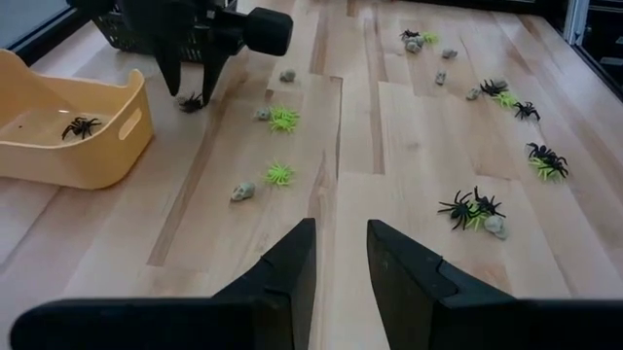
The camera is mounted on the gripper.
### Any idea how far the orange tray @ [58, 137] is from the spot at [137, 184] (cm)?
9.7 cm

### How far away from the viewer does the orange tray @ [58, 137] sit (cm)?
28.4 cm

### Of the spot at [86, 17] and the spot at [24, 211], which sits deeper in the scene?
the spot at [86, 17]

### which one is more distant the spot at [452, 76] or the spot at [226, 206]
the spot at [452, 76]

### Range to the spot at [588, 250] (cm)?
25.2 cm

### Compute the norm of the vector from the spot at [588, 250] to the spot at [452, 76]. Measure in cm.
25.3 cm

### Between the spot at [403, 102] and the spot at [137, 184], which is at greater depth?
the spot at [403, 102]

